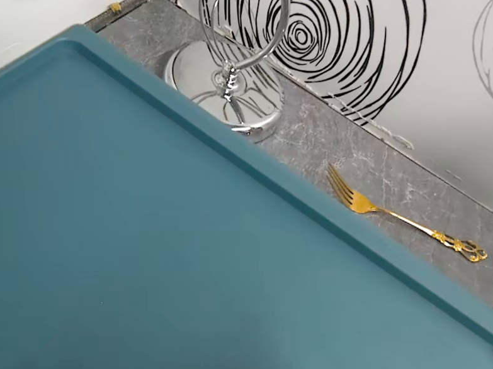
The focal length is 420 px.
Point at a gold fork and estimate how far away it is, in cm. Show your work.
Pixel: (334, 176)
Endpoints: (328, 180), (477, 261)
Span in pixels = √((477 − 328)² + (261 − 180)²) = 170 px
True span ≈ 18.2 cm
Distance from the camera = focal length × true span / span in pixels = 420 × 18.2 / 170 = 45.0 cm
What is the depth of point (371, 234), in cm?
15.0
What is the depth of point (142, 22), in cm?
54.2
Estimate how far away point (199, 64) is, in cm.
49.8
